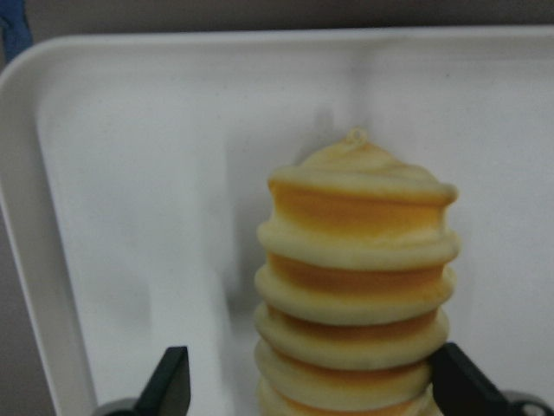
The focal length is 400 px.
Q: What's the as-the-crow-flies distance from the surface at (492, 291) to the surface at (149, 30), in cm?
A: 15.8
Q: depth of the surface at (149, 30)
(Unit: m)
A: 0.129
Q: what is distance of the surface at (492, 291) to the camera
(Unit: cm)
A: 15.8
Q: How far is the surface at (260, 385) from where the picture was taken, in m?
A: 0.138
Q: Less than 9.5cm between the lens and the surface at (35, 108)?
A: no
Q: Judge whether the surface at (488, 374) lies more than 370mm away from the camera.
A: no
